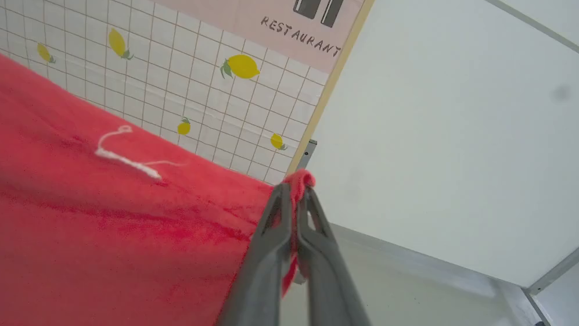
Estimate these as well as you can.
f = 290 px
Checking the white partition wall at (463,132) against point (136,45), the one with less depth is point (136,45).
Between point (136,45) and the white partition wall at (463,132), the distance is 93.3cm.
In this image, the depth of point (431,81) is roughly 81.2cm.
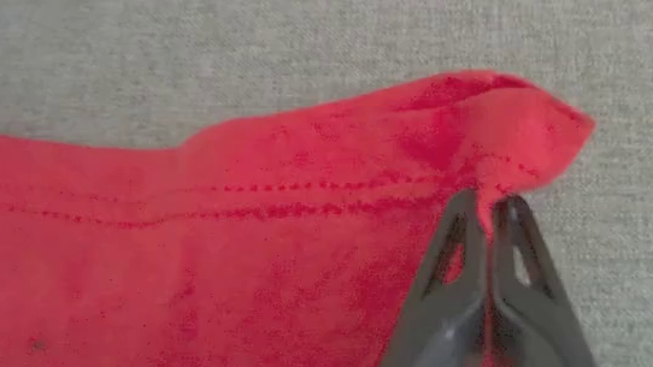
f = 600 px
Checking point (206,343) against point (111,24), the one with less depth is point (206,343).
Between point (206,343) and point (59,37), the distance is 9.4cm.
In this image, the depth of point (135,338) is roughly 14.2cm.
